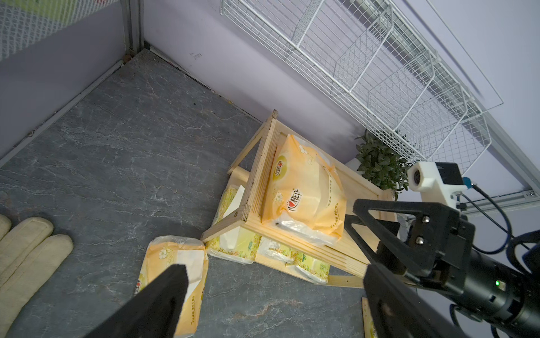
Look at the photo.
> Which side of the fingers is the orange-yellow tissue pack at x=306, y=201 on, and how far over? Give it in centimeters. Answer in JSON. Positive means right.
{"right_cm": 4.2}
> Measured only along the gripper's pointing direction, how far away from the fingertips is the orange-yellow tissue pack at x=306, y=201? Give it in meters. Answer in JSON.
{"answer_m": 0.123}
